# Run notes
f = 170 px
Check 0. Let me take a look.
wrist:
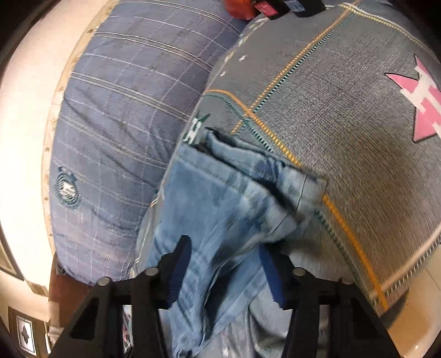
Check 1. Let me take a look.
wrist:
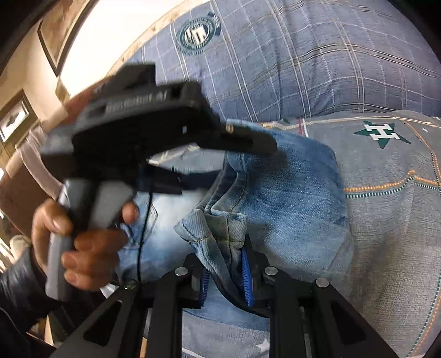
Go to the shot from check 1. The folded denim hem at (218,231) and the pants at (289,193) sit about 6.8 cm from each other.
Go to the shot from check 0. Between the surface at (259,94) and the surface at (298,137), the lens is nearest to the surface at (298,137).
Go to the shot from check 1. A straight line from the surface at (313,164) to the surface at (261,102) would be 34.7 cm long.
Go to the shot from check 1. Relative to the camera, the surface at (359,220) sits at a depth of 12.8 cm.
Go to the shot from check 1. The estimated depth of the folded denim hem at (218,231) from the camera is 11.8 cm.
